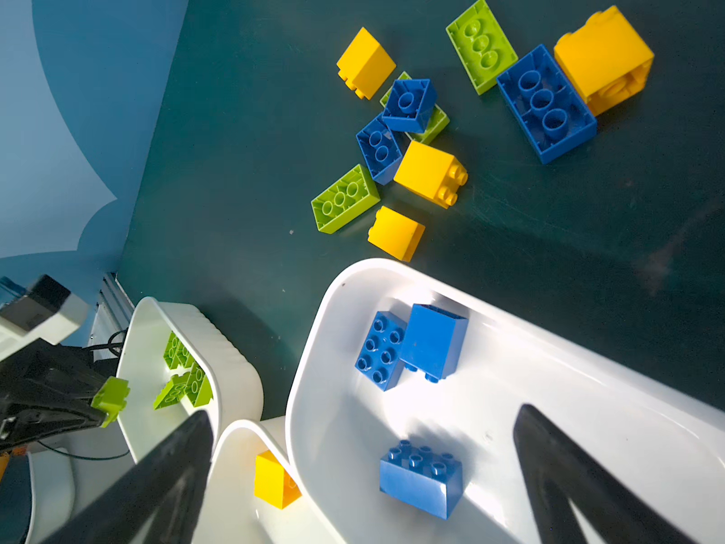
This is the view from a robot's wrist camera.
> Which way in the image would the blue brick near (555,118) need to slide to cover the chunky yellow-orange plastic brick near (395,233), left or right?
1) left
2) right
1
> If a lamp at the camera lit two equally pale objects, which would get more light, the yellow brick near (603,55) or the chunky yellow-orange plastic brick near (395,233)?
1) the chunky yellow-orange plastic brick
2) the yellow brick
2
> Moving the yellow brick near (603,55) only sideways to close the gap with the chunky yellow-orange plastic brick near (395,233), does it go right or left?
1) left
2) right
1
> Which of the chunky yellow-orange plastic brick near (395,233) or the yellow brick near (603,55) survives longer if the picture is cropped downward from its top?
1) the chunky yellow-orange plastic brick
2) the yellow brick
1
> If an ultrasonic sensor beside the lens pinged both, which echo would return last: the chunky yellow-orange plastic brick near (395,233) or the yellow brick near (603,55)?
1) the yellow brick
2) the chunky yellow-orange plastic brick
2
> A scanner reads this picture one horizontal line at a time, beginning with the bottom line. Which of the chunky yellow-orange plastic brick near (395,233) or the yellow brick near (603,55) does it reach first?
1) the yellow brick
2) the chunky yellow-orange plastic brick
2
